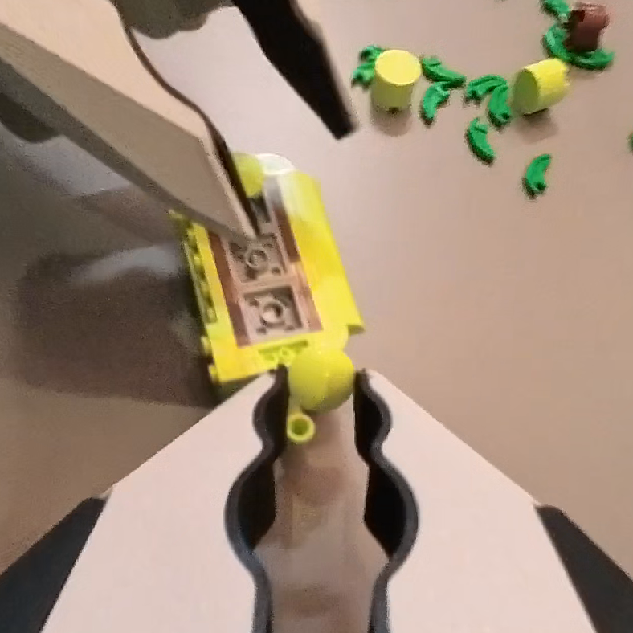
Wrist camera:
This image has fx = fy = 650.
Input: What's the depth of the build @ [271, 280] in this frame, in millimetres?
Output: It's 174 millimetres away.
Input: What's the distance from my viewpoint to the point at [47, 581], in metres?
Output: Maybe 0.076 metres.
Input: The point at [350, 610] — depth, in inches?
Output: The depth is 6.8 inches.
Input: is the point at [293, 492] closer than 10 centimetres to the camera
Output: Nope.
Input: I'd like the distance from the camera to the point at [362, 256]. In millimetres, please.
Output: The point at [362, 256] sits about 229 millimetres away.
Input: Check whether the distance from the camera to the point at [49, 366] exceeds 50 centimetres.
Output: Nope.
